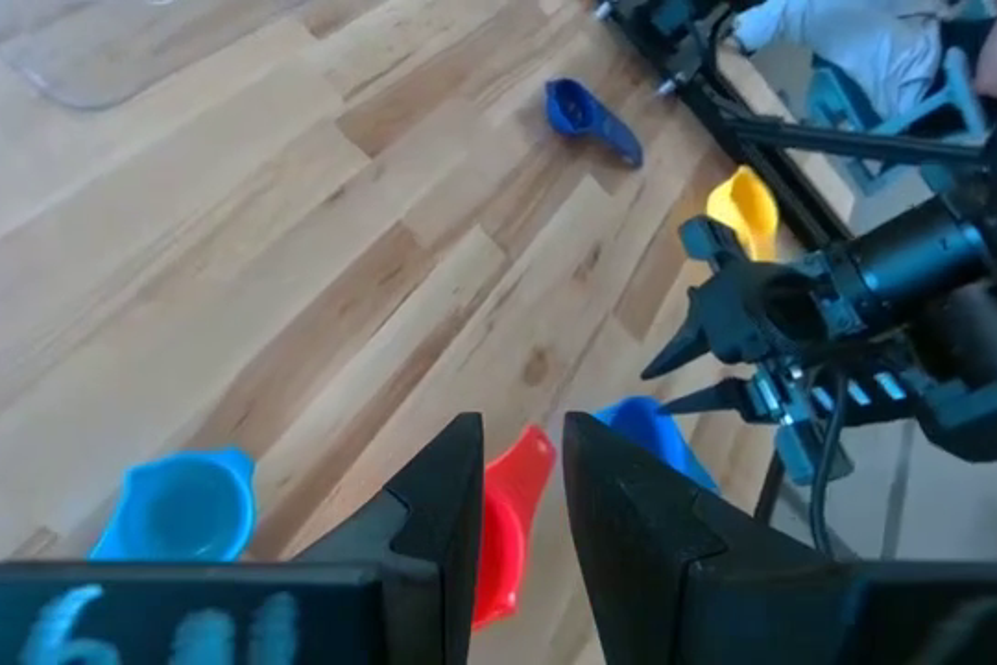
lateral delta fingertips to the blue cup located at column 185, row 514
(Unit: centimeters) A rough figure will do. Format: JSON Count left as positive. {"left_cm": 16}
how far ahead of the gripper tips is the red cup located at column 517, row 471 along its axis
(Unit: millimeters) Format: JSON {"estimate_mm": 215}
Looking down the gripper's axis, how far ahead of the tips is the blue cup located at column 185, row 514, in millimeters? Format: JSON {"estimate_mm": 164}
